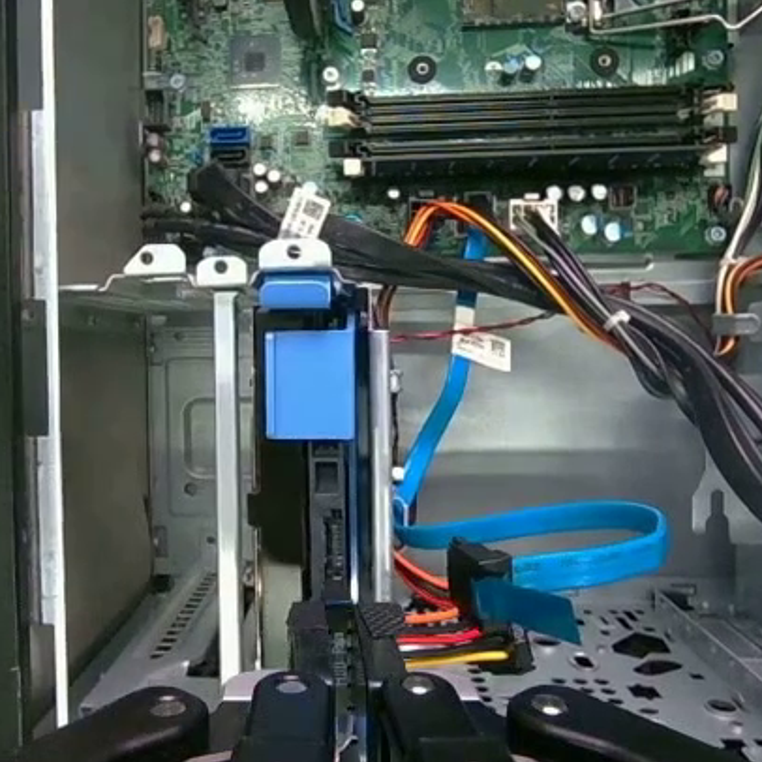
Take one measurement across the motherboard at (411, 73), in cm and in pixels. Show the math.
True span ≈ 24.5 cm
Edges: (145, 73), (729, 73)
Apparent span = 729 - 145 = 584 px
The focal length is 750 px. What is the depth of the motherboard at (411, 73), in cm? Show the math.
Distance = focal length · true span / apparent span = 750 · 24.5 / 584 = 31.5 cm
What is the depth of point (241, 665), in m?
0.185
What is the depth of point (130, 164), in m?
0.303
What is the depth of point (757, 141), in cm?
30.0
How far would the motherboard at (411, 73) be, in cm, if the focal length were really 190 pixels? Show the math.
Distance = focal length · true span / apparent span = 190 · 24.5 / 584 = 8.0 cm
